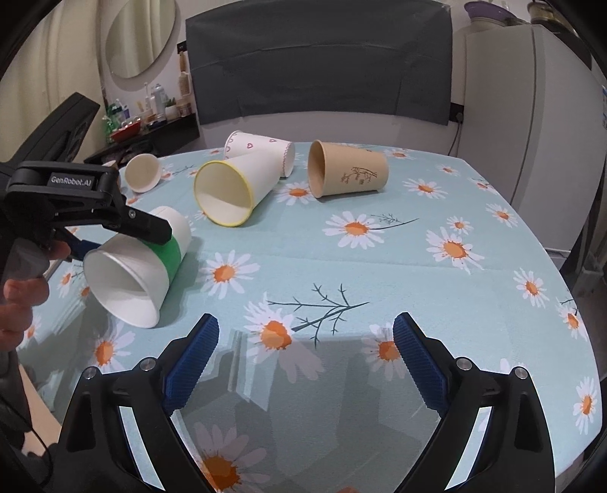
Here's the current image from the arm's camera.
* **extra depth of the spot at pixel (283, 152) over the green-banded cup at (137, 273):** 171 millimeters
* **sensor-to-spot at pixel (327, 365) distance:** 130 millimeters
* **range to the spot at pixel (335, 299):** 167 millimeters
